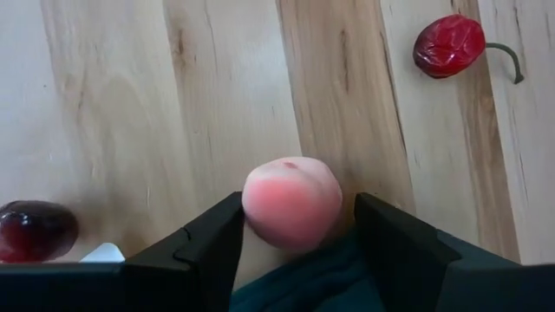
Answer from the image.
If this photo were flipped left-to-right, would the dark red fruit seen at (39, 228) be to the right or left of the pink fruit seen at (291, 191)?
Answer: right
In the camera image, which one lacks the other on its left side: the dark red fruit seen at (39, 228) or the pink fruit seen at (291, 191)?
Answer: the dark red fruit
